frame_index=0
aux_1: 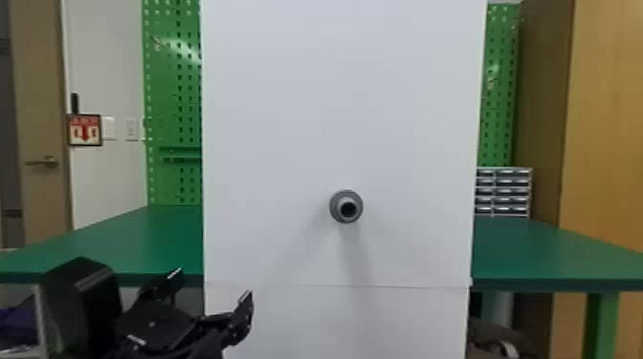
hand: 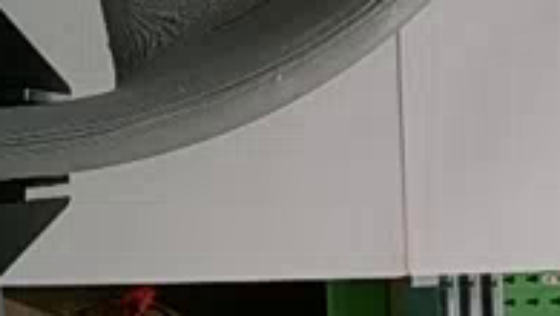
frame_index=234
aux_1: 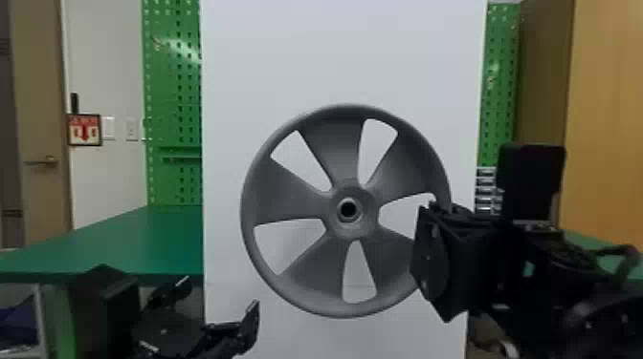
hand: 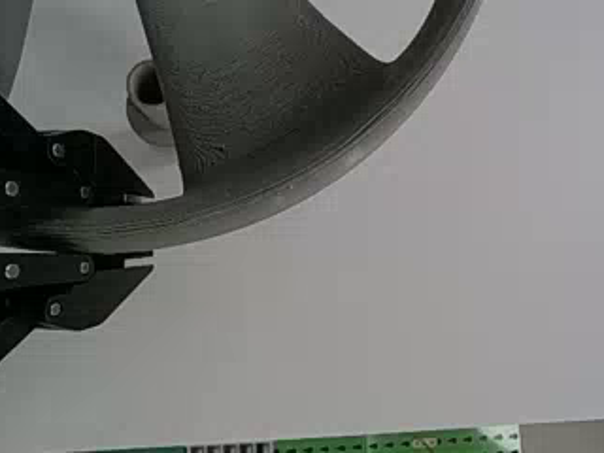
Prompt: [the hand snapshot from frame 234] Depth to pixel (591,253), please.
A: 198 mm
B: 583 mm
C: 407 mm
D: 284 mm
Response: C: 407 mm

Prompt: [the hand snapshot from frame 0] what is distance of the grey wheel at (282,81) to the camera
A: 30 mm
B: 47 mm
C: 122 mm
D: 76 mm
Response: C: 122 mm

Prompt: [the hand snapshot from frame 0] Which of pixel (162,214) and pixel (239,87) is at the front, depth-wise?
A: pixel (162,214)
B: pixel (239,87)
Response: B: pixel (239,87)

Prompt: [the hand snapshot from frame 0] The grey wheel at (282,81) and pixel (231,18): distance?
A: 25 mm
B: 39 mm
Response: A: 25 mm

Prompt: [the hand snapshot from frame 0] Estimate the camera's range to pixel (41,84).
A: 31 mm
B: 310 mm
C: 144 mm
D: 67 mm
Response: C: 144 mm

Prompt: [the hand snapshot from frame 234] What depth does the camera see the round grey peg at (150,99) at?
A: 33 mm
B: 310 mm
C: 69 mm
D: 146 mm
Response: B: 310 mm

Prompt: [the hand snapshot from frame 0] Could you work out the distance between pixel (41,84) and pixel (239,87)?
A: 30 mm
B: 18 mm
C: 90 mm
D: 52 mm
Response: D: 52 mm

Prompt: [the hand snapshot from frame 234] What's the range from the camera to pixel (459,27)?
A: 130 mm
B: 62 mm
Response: A: 130 mm

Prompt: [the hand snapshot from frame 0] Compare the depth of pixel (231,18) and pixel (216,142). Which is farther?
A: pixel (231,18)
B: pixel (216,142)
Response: B: pixel (216,142)

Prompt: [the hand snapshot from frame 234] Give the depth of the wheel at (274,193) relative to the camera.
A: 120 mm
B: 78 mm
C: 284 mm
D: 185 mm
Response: A: 120 mm

